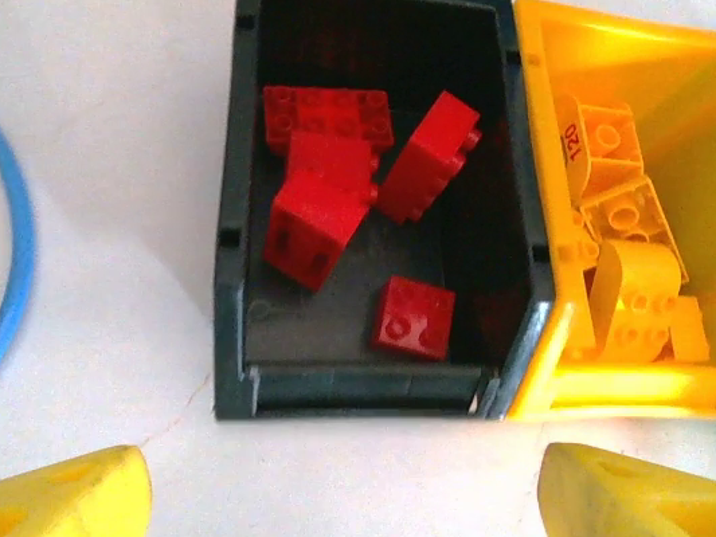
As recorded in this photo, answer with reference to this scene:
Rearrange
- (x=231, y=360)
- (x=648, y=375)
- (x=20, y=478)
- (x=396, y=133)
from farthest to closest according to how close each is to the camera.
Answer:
(x=396, y=133) → (x=648, y=375) → (x=231, y=360) → (x=20, y=478)

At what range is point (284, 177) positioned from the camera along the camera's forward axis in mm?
258

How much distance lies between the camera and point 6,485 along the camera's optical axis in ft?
0.241

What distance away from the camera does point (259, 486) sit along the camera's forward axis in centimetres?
22.2

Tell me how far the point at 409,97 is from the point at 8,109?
20.1 centimetres

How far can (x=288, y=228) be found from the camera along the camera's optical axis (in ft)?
0.676

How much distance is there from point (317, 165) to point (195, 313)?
87 millimetres

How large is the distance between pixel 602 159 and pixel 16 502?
26.9 cm

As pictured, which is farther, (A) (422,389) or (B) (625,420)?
(B) (625,420)

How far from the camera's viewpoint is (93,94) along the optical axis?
262 mm

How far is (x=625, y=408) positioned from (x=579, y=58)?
0.543 feet

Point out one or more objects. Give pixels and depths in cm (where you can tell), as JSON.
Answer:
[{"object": "black bin", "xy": [234, 211], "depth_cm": 17.5}, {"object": "blue ring", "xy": [23, 242]}, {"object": "yellow bin", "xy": [711, 104], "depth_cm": 26.6}]

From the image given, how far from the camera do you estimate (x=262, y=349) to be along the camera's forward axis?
0.238m

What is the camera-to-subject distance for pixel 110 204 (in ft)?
0.805

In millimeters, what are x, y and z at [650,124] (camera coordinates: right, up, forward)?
(159, 78, 293)

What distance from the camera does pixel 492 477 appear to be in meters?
0.246

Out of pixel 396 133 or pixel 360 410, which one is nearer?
pixel 360 410

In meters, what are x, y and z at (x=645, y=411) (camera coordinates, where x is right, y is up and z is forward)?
(0.128, -0.064, 0.238)
